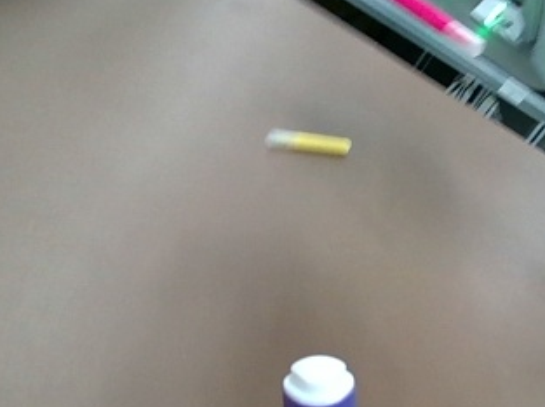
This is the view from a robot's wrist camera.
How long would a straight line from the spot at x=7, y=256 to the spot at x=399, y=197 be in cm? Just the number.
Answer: 51.2
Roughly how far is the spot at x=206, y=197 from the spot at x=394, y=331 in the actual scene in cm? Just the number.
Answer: 21.3
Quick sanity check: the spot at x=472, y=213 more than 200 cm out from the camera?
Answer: No.
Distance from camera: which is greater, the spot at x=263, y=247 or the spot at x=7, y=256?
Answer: spot at x=263, y=247
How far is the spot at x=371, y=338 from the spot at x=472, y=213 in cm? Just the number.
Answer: 41.7
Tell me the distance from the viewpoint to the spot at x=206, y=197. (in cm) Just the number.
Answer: 63.8
